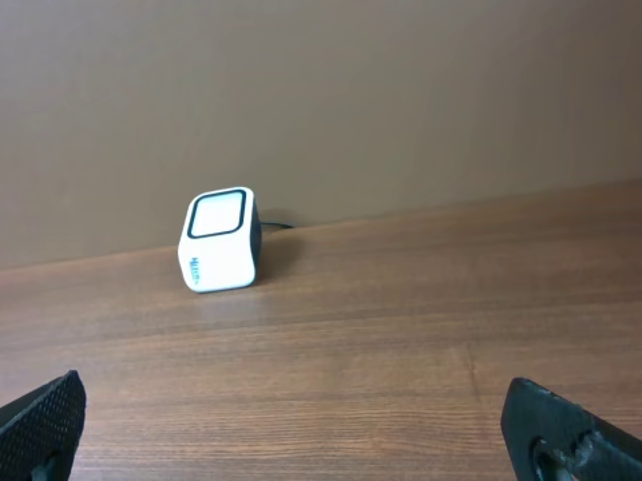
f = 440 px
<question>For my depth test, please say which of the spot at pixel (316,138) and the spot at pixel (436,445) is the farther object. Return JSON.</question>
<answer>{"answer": "spot at pixel (316,138)"}</answer>
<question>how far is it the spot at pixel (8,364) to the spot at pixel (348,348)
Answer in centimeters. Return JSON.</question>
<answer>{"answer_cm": 37.7}</answer>
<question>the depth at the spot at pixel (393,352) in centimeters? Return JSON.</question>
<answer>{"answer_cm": 37.0}</answer>
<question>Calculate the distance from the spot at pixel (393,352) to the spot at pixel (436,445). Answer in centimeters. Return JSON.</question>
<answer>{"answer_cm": 9.4}</answer>
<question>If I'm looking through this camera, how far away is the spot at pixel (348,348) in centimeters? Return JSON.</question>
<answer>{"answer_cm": 38.5}</answer>
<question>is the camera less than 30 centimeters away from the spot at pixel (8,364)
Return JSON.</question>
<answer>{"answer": false}</answer>
